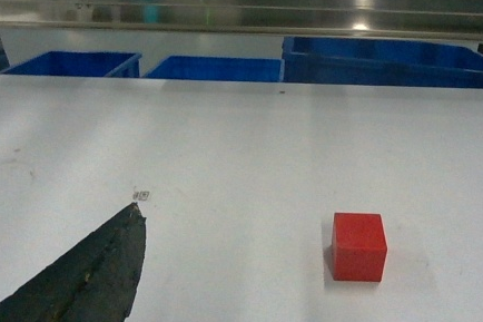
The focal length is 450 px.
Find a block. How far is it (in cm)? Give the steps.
Position in the image: (360, 245)
Edges: (358, 213), (358, 281)
Apparent span = 281 - 213 = 68 px
Actual span ≈ 4.9 cm
Distance from the camera = focal length × actual span / apparent span = 450 × 4.9 / 68 = 32.4 cm
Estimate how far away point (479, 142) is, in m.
0.503
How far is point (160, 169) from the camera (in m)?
0.440
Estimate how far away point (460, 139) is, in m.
0.506
